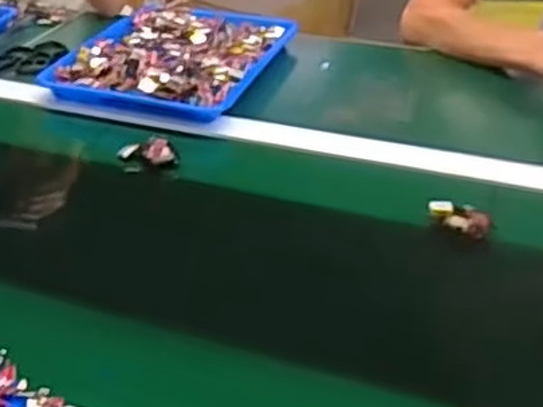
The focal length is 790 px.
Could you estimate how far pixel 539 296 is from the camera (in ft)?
3.615

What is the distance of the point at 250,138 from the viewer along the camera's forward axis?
879 millimetres

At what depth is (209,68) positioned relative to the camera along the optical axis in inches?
35.74

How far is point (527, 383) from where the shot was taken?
3.636 ft

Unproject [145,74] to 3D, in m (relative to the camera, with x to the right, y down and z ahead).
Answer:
(-0.142, -0.145, 0.867)

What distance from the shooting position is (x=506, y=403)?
3.669ft

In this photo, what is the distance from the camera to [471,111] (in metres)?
1.058

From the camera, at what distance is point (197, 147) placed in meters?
0.834

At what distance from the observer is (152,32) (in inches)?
40.84

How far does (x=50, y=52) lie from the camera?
0.997m
